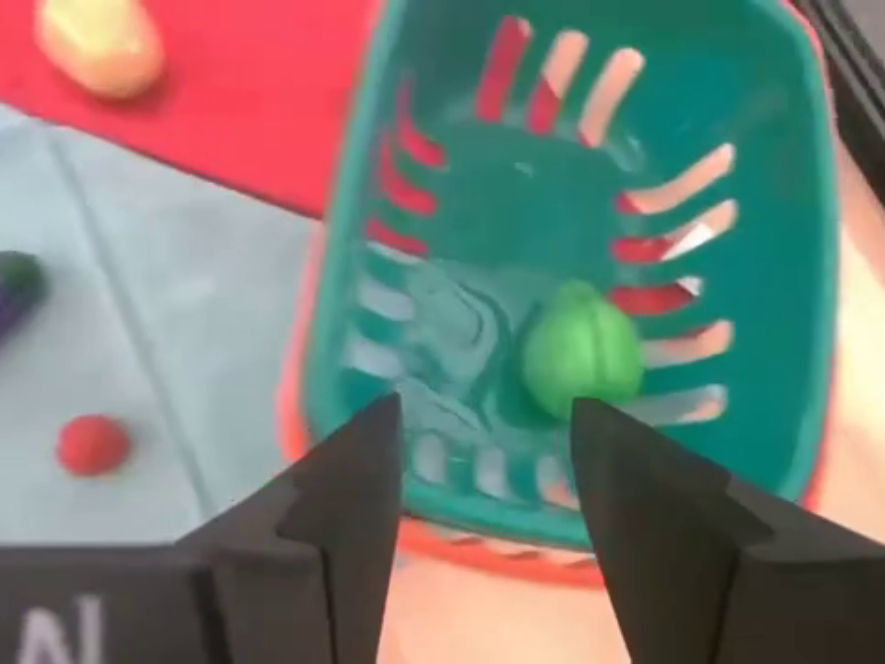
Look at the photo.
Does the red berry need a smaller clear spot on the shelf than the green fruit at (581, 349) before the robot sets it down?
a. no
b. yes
b
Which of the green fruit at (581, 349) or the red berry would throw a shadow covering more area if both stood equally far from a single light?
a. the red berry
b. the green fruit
b
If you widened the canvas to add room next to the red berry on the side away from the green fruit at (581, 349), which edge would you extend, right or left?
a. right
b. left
b
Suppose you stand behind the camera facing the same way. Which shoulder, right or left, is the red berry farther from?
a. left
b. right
b
